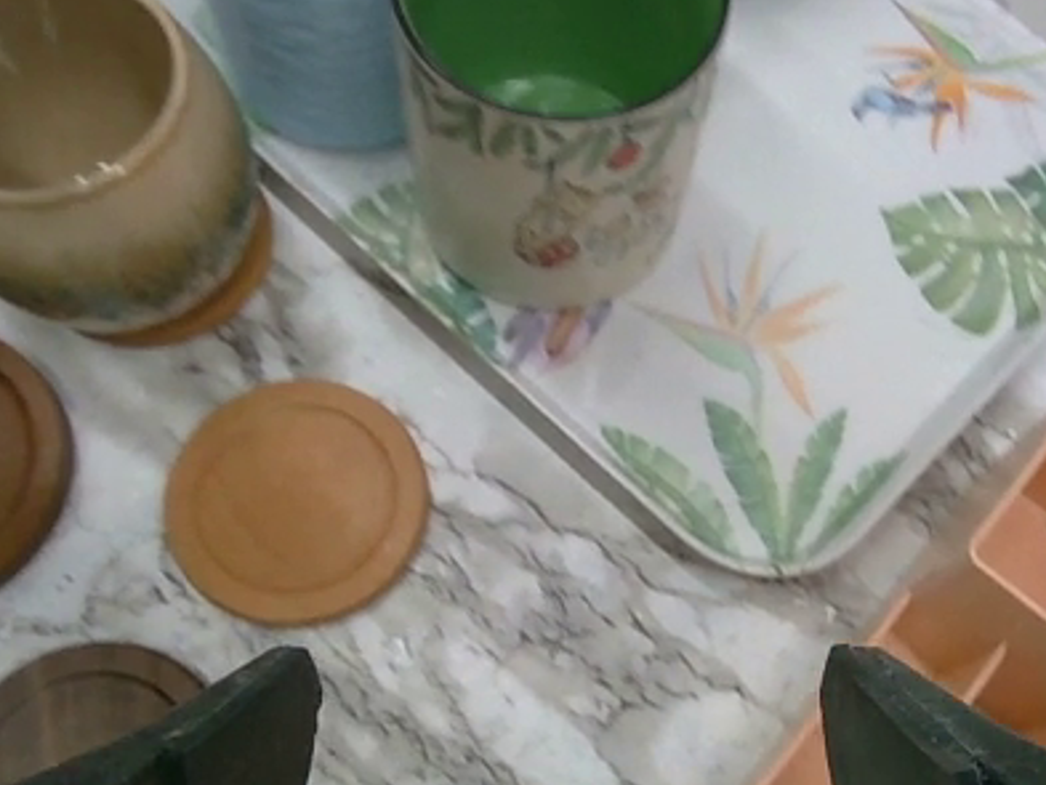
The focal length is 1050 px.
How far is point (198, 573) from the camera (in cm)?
35.2
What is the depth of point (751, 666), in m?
0.368
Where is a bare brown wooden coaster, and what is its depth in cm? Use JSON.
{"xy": [70, 703], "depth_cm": 33.6}
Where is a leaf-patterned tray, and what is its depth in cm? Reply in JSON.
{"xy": [940, 145], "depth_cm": 43.8}
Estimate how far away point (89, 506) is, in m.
0.361
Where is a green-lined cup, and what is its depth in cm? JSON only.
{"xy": [562, 19], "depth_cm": 37.7}
